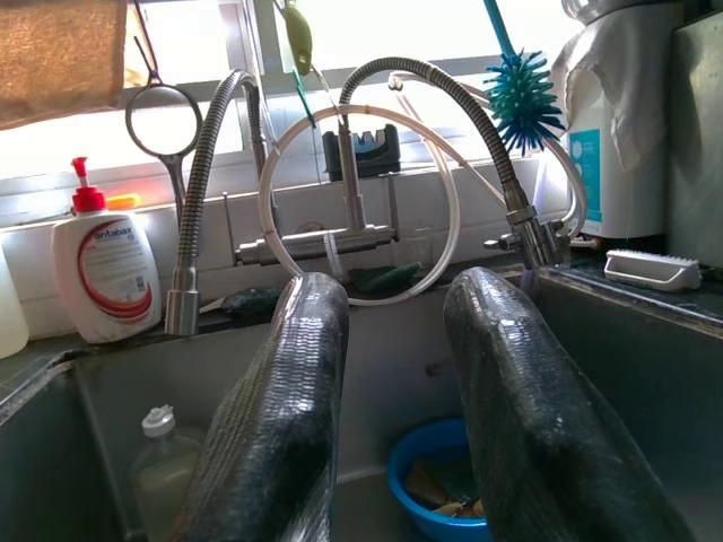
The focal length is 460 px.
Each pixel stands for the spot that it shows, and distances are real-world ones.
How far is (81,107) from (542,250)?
0.494 metres

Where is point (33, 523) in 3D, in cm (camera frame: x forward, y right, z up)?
(35.3, -26.3, -20.1)

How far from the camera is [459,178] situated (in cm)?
56.9

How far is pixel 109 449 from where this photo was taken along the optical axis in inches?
18.79

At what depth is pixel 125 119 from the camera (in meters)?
0.492

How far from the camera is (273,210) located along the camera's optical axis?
49.7 centimetres

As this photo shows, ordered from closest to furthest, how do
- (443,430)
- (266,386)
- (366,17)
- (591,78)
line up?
(266,386) < (591,78) < (443,430) < (366,17)

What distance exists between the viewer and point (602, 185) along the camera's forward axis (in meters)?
0.488

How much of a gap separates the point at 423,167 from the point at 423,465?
0.363m

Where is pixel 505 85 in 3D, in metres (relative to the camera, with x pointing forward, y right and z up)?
(0.401, 0.126, 0.167)

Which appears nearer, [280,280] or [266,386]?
[266,386]

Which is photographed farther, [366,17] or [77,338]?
[366,17]

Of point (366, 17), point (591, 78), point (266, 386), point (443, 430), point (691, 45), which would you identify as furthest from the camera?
point (366, 17)

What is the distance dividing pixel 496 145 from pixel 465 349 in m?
0.334

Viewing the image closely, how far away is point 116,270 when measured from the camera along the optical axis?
465 millimetres

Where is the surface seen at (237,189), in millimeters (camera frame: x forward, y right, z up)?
(571, -163, 104)

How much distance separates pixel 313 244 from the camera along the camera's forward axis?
0.504m

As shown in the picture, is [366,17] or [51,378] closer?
[51,378]

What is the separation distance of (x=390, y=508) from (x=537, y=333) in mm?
497

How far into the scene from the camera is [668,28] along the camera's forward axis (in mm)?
429

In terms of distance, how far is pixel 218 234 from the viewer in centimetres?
51.4

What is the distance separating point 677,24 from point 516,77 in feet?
0.589
